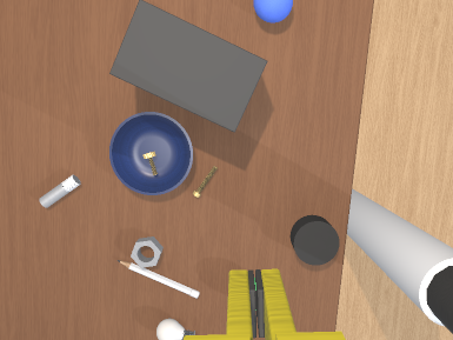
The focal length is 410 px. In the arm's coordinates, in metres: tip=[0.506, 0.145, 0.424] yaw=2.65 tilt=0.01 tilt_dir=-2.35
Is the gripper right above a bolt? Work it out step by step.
Bolt: pixel (205, 182)
Where the gripper would land: (241, 177)
Gap right in the picture: about -0.044 m
Gap up in the picture: about -0.005 m
Picture right, in the arm's axes = (cos(yaw), sin(yaw)) = (cos(2.65), sin(2.65)) = (-0.882, 0.472)
Picture up, in the arm's axes = (-sin(yaw), cos(yaw)) = (-0.472, -0.882)
Move = gap right * picture right + gap up * picture up = -0.044 * (-0.882, 0.472) + (-0.005) * (-0.472, -0.882) = (0.041, -0.016) m
Target = tip + move = (0.506, 0.145) + (0.041, -0.016) = (0.547, 0.129) m
Distance to move = sqrt(0.041^2 + (-0.016)^2) = 0.044 m
Lined up (within 0.02 m)? 0.044 >= 0.02, so no
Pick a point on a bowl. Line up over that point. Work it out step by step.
Bowl: pixel (148, 140)
Where the gripper would land: (241, 177)
Gap right in the picture: about -0.109 m
Gap up in the picture: about 0.047 m
Picture right, in the arm's axes = (cos(yaw), sin(yaw)) = (cos(2.65), sin(2.65)) = (-0.882, 0.472)
Picture up, in the arm's axes = (-sin(yaw), cos(yaw)) = (-0.472, -0.882)
Move = gap right * picture right + gap up * picture up = -0.109 * (-0.882, 0.472) + 0.047 * (-0.472, -0.882) = (0.074, -0.093) m
Target = tip + move = (0.506, 0.145) + (0.074, -0.093) = (0.580, 0.052) m
Distance to move = sqrt(0.074^2 + (-0.093)^2) = 0.119 m
Lined up to begin with (within 0.02 m)? 0.119 >= 0.02, so no
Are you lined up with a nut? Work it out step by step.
Nut: pixel (142, 259)
Where the gripper would land: (241, 177)
Gap right in the picture: about -0.123 m
Gap up in the picture: about -0.096 m
Picture right, in the arm's axes = (cos(yaw), sin(yaw)) = (cos(2.65), sin(2.65)) = (-0.882, 0.472)
Picture up, in the arm's axes = (-sin(yaw), cos(yaw)) = (-0.472, -0.882)
Move = gap right * picture right + gap up * picture up = -0.123 * (-0.882, 0.472) + (-0.096) * (-0.472, -0.882) = (0.154, 0.027) m
Target = tip + move = (0.506, 0.145) + (0.154, 0.027) = (0.660, 0.172) m
Distance to move = sqrt(0.154^2 + 0.027^2) = 0.156 m
Lined up (within 0.02 m)? 0.156 >= 0.02, so no
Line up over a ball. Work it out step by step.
Ball: pixel (273, 1)
Where the gripper would land: (241, 177)
Gap right in the picture: about 0.037 m
Gap up in the picture: about 0.188 m
Picture right, in the arm's axes = (cos(yaw), sin(yaw)) = (cos(2.65), sin(2.65)) = (-0.882, 0.472)
Picture up, in the arm's axes = (-sin(yaw), cos(yaw)) = (-0.472, -0.882)
Move = gap right * picture right + gap up * picture up = 0.037 * (-0.882, 0.472) + 0.188 * (-0.472, -0.882) = (-0.121, -0.148) m
Target = tip + move = (0.506, 0.145) + (-0.121, -0.148) = (0.385, -0.003) m
Distance to move = sqrt((-0.121)^2 + (-0.148)^2) = 0.191 m
Lined up to begin with (within 0.02 m)? 0.191 >= 0.02, so no
